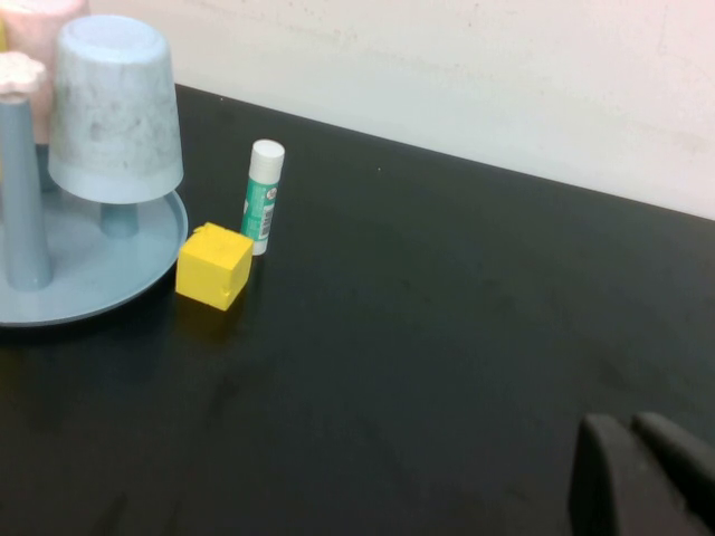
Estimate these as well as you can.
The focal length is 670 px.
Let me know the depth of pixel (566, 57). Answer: It's 50.9 centimeters away.
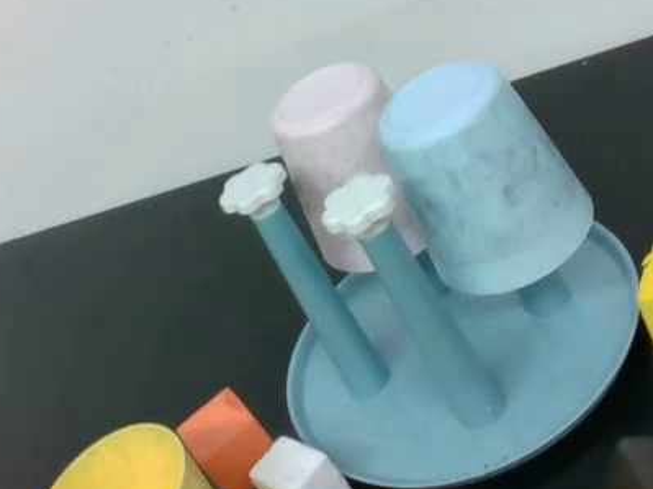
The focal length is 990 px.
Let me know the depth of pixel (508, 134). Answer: It's 35.9 centimeters away.
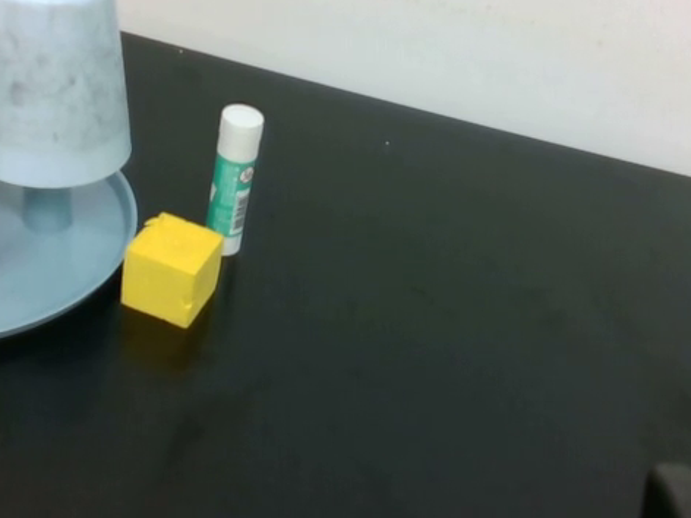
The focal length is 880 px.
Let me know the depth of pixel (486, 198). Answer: It's 50.2 centimeters away.
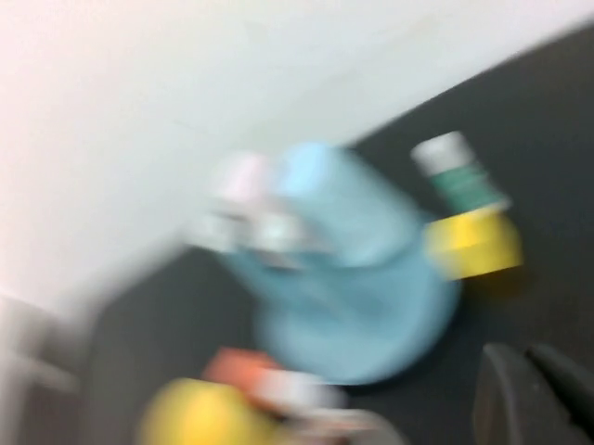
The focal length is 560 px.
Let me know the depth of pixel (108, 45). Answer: It's 55.1 centimeters away.
